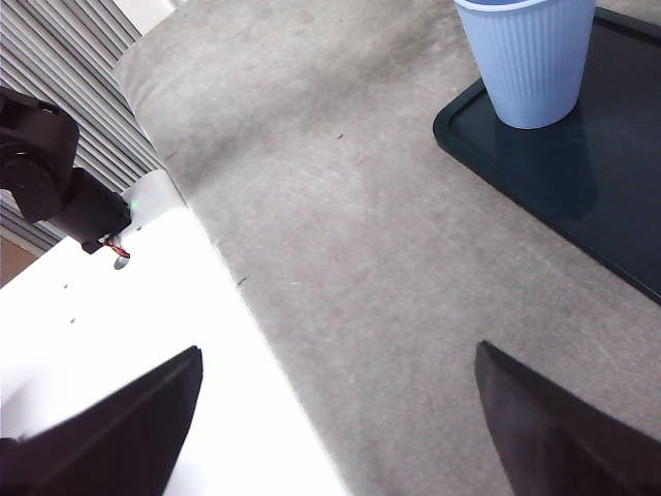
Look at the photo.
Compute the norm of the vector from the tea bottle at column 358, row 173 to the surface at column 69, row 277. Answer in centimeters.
This image doesn't seem to have a tea bottle in it.
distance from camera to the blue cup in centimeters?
From where the picture was taken, the blue cup is about 27.7 cm away.
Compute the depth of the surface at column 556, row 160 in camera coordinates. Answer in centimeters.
The range from the camera to the surface at column 556, row 160 is 31.5 cm.
